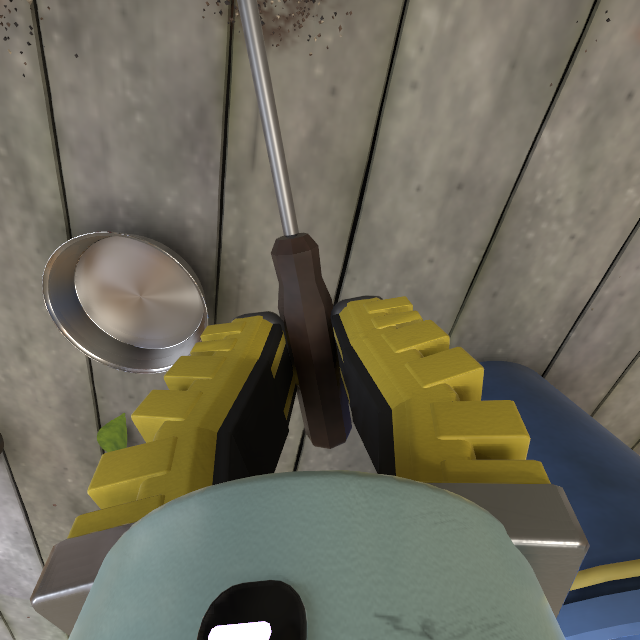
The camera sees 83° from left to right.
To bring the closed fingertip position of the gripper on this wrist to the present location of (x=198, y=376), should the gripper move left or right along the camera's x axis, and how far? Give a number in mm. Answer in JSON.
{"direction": "left", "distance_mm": 29}

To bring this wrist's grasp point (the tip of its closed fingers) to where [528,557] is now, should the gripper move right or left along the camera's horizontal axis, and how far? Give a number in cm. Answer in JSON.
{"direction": "right", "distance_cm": 3.1}

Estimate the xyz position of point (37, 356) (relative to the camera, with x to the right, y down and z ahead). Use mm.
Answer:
(-325, 42, 416)

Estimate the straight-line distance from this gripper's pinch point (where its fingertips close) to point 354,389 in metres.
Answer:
0.03

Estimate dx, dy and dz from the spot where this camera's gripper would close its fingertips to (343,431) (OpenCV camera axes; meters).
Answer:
(0.011, 0.026, 0.013)

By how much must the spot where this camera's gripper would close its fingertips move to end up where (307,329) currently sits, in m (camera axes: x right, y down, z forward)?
(-0.002, -0.011, -0.005)

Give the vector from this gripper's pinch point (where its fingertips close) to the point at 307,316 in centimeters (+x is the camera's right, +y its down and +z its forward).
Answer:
(-0.2, -1.5, -0.6)

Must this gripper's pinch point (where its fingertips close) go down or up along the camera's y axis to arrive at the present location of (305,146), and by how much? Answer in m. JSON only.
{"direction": "up", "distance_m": 0.162}

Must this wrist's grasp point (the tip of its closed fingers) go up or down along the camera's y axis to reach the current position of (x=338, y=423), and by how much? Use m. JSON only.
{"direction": "down", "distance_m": 0.023}

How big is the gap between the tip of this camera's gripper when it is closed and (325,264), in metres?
0.25

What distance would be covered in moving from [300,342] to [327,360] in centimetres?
1.1

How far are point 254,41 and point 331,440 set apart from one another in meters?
0.12

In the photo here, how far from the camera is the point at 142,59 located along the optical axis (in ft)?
0.91

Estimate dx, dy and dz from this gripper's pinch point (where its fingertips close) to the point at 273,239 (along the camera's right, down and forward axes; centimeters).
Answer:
(-4.3, -9.2, 23.2)

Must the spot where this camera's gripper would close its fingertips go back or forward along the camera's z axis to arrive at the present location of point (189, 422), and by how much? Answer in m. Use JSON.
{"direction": "back", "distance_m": 0.038}

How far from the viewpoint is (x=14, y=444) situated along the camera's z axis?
0.49 meters

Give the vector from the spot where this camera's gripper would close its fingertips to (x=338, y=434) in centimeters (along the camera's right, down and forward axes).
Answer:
(0.9, 2.7, 1.3)

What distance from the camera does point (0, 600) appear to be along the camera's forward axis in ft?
2.30

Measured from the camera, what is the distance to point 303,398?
0.12 meters
